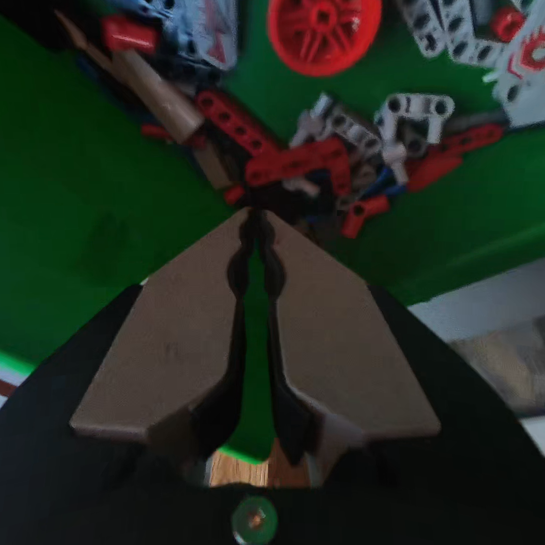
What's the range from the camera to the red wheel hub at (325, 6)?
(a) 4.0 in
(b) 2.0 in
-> (a) 4.0 in
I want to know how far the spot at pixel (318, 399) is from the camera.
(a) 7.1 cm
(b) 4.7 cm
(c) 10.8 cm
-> (a) 7.1 cm
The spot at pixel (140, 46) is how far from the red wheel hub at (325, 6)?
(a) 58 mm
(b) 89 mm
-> (a) 58 mm
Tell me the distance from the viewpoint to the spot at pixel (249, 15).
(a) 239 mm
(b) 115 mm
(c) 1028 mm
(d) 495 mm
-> (b) 115 mm
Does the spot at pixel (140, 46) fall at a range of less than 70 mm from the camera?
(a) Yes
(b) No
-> (b) No
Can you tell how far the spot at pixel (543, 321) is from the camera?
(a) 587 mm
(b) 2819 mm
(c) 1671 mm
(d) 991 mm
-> (c) 1671 mm
